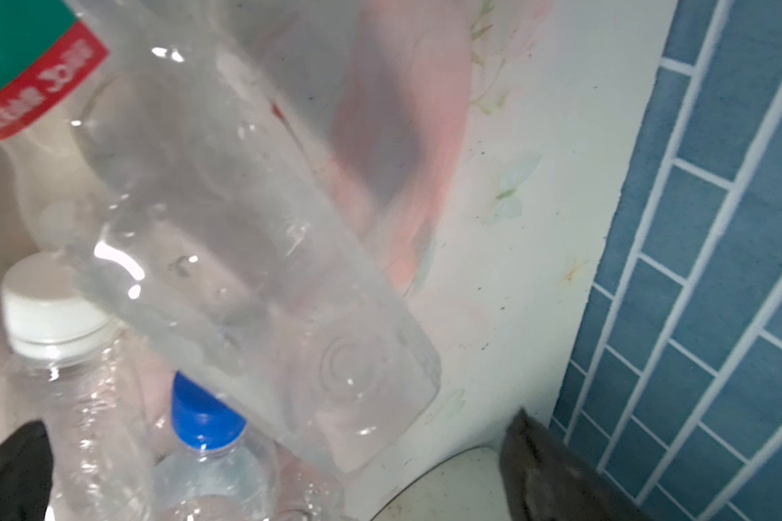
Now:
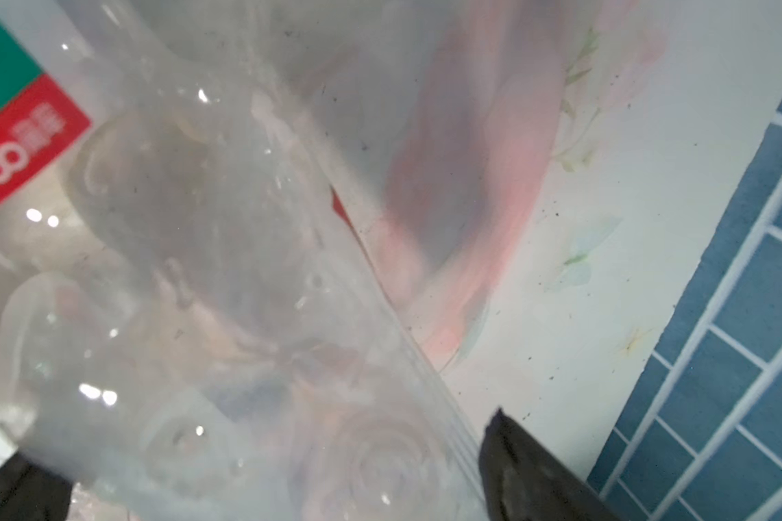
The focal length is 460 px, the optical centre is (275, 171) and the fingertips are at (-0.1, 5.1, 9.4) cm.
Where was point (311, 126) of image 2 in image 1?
[266, 81]
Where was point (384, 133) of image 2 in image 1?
[326, 85]
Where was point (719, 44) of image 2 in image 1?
out of view
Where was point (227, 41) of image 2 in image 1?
[194, 14]
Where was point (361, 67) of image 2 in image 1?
[301, 31]
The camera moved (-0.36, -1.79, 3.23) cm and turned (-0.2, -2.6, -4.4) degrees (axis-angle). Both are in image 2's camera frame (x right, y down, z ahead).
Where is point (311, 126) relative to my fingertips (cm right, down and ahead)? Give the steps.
Match in image 1: (266, 81)
Lens distortion: small, but non-square pixels can throw off triangulation
Depth ≈ 12.5 cm
Right of the camera = (x - centre x) * depth / focal length = (311 - 275) * 12.5 / 460 = 1.0 cm
Down from the camera = (y - centre y) * depth / focal length = (126 - 171) * 12.5 / 460 = -1.2 cm
From the fingertips = (right, down, depth) - fingertips = (1.0, -1.2, 12.5) - (-0.1, 5.1, 9.4) = (1.1, -6.3, 3.1) cm
Would the fingertips close on that exact spot? no
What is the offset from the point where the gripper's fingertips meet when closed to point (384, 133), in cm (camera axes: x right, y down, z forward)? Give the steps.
Match in image 1: (326, 85)
Lens distortion: small, but non-square pixels can throw off triangulation
Depth ≈ 13.7 cm
Right of the camera = (x - centre x) * depth / focal length = (384 - 275) * 13.7 / 460 = 3.2 cm
Down from the camera = (y - centre y) * depth / focal length = (133 - 171) * 13.7 / 460 = -1.1 cm
From the fingertips = (right, down, depth) - fingertips = (3.2, -1.1, 13.7) - (-0.1, 5.1, 9.4) = (3.3, -6.2, 4.3) cm
Would the fingertips close on that exact spot? no
